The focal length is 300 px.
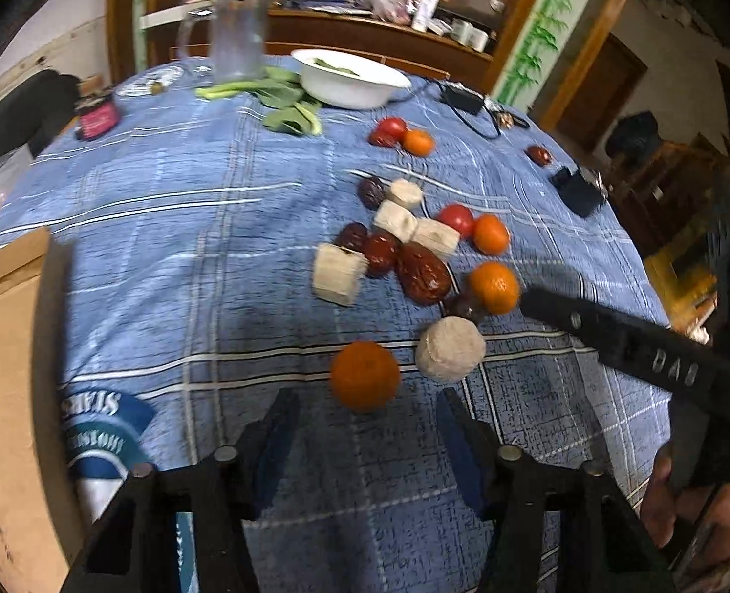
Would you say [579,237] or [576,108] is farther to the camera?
[576,108]

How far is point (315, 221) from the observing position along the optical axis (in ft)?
0.682

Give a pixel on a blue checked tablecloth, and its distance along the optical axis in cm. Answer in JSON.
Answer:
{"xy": [174, 241], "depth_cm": 17.6}

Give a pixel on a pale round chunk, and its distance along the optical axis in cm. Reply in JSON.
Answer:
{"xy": [450, 355], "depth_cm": 14.3}

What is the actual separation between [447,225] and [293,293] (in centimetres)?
12.1

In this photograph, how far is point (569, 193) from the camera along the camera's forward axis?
32.7 centimetres

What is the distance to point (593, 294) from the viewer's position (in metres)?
0.224

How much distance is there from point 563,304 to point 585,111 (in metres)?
4.662

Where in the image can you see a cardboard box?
(12,377)

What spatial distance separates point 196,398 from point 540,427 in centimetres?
20.6

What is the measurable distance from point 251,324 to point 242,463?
96 millimetres

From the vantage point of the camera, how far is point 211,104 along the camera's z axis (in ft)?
0.950

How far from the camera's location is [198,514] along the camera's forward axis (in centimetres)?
4.8

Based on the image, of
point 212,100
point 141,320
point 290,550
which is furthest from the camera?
point 212,100

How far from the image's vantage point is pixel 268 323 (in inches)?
6.30

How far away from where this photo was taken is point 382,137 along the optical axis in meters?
0.277

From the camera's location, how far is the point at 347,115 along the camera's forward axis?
1.021 feet

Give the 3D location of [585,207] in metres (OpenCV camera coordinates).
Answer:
(0.299, -0.127, 0.316)

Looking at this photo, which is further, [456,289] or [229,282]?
[456,289]

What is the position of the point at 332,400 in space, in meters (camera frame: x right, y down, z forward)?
(-0.016, 0.053, 0.146)
